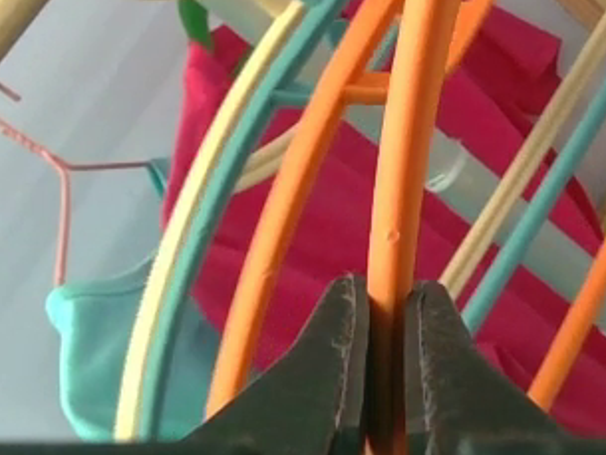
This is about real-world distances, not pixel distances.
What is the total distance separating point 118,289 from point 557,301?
31.8 cm

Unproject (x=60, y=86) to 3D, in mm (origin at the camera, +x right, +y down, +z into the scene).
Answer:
(-186, -110, 690)

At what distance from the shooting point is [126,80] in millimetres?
701

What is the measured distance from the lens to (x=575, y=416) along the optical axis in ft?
1.811

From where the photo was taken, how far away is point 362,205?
0.531 meters

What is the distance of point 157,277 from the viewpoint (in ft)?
0.856

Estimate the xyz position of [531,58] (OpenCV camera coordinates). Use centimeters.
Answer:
(20.4, -15.0, 74.0)

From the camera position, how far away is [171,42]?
27.73 inches

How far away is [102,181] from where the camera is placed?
2.325 ft

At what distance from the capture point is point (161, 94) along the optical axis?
2.326 feet

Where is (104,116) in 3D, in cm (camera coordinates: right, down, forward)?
(-15.5, -8.9, 70.1)

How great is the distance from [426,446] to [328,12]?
205mm

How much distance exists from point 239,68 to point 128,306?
0.170 metres

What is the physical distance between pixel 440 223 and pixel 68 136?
310 mm

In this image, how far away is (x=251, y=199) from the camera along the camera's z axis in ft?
1.614

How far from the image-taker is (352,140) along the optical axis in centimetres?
56.2

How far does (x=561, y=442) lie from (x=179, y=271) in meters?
0.230
